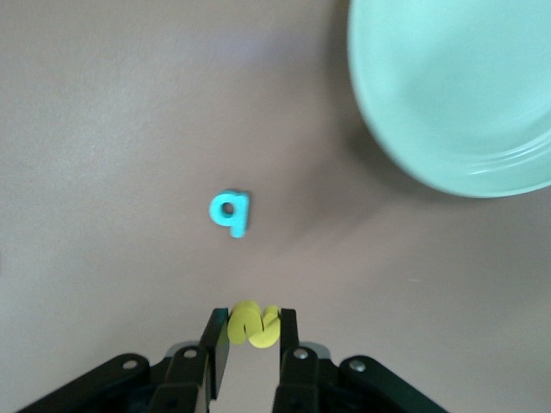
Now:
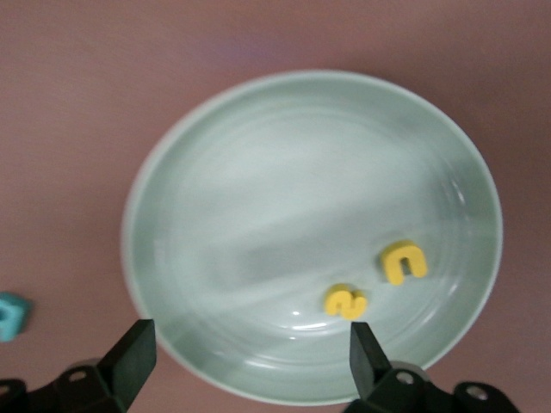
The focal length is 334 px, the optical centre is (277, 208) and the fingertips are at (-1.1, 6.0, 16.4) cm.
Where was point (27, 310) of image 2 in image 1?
[249, 201]
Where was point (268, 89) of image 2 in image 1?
out of view
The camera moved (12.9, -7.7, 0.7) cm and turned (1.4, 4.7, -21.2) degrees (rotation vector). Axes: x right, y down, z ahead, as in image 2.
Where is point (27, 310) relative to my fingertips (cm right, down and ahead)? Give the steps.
Same point in image 1: (249, 201)
Lens distortion: small
With the camera's turn undone = (249, 201) rotated by (-1.4, -4.7, 21.2) degrees = (225, 194)
Shift in x = 225 - 27 = 198 px
Pixels from centre = 225 - 277 = -52 px
Depth = (focal length * move right - pixels from centre * move ahead) / shift = (334 * 12.9 - (-52) * 0.7) / 198 = (4308.6 - (-36.4)) / 198 = 4345 / 198 = 21.9 cm
Right of the camera: about -16.6 cm
Down from the camera: about 6.8 cm
From the fingertips = (right, down, depth) - fingertips = (-16.6, 6.8, 21.9) - (-1.1, 6.0, 16.4) = (-15.5, 0.8, 5.5) cm
Is that point where the fingertips would close? no
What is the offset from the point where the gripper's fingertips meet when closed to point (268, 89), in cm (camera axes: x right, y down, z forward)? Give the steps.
Same point in image 1: out of view, so can't triangulate
Depth by eye: about 15.2 cm
Right of the camera = (x - centre x) * depth / focal length = (268 - 277) * 15.2 / 334 = -0.4 cm
Down from the camera = (y - centre y) * depth / focal length = (89 - 208) * 15.2 / 334 = -5.4 cm
From the fingertips = (right, down, depth) - fingertips = (-0.4, -5.4, 15.2) - (-1.1, 6.0, 16.4) = (0.7, -11.4, -1.2) cm
Is that point where the fingertips would close? no
